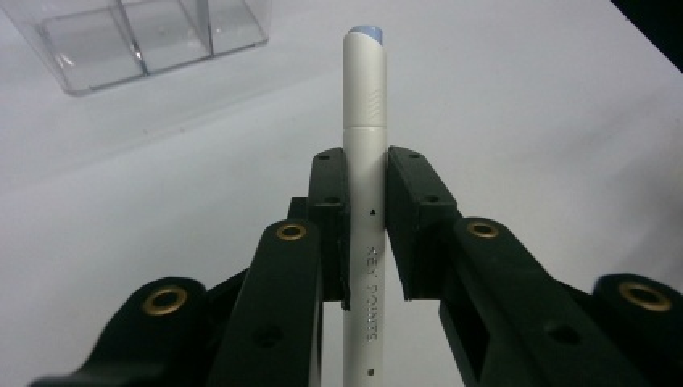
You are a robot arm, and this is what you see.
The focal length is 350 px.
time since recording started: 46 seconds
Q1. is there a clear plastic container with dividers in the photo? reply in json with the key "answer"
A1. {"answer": "yes"}

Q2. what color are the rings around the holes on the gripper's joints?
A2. gold or brass colored

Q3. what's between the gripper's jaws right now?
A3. a white pen or marker

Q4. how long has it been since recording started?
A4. it's been 46 seconds since recording started.

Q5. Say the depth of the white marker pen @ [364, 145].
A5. 9.3 centimetres

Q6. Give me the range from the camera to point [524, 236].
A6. 23.2 centimetres

